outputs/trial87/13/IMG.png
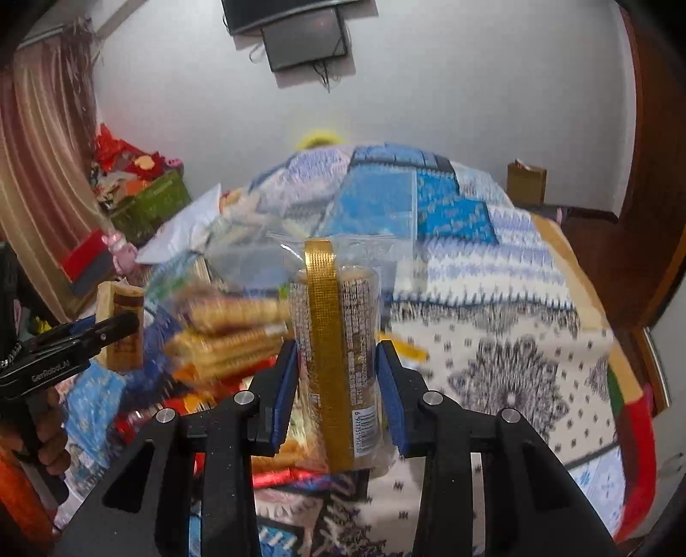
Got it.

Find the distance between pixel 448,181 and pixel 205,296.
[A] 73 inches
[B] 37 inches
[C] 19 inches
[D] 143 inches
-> [C] 19 inches
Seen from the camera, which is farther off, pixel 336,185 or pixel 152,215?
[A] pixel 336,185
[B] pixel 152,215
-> [B] pixel 152,215
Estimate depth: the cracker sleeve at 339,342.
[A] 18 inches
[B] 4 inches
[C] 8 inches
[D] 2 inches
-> [B] 4 inches
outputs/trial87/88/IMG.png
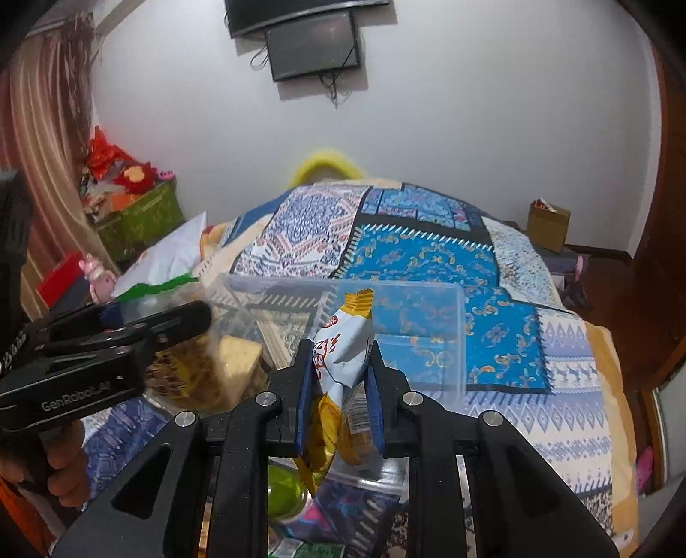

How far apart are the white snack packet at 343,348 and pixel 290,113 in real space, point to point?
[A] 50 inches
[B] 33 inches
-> [A] 50 inches
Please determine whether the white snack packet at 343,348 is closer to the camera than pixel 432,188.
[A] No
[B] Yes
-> [B] Yes
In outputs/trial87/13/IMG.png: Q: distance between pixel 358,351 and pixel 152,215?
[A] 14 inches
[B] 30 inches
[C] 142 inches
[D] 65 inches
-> [D] 65 inches
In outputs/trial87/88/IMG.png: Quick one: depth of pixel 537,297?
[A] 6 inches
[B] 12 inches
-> [B] 12 inches
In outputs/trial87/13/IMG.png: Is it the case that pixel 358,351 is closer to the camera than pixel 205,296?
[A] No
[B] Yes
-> [B] Yes
